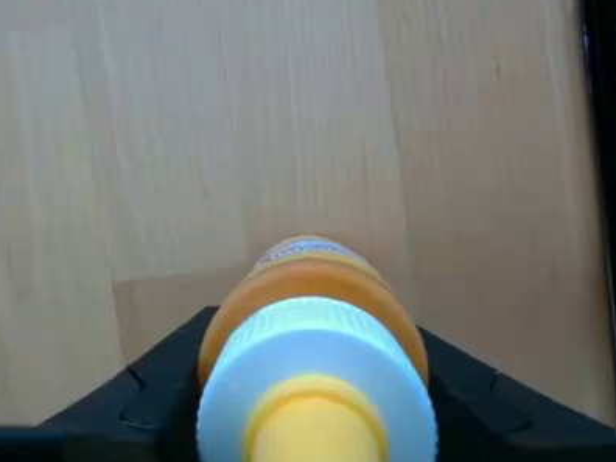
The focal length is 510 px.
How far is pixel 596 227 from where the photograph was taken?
5.79 inches

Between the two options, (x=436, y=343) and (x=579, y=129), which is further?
(x=579, y=129)

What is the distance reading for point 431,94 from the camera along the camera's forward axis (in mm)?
148

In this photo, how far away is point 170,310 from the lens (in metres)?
0.16

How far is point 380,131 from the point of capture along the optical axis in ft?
0.49

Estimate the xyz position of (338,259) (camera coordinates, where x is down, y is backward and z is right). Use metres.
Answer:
(0.005, -0.084, 0.005)

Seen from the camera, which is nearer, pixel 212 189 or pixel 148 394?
pixel 148 394

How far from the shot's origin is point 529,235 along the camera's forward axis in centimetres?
14.8

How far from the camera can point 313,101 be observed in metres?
0.15

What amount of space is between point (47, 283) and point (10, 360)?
0.105 feet

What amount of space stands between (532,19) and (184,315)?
0.13 metres

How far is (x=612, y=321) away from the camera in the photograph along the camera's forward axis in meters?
0.15

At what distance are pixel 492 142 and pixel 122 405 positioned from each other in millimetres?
123

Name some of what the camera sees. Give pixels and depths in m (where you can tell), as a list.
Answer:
- small orange squeeze bottle (310, 293)
- white cap (316, 349): 0.056 m

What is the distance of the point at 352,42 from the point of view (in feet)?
0.49

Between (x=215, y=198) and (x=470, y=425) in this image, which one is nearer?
(x=470, y=425)

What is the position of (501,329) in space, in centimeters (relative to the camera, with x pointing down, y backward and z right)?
(2.8, -15.0, 5.4)

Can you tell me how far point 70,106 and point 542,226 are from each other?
0.15m
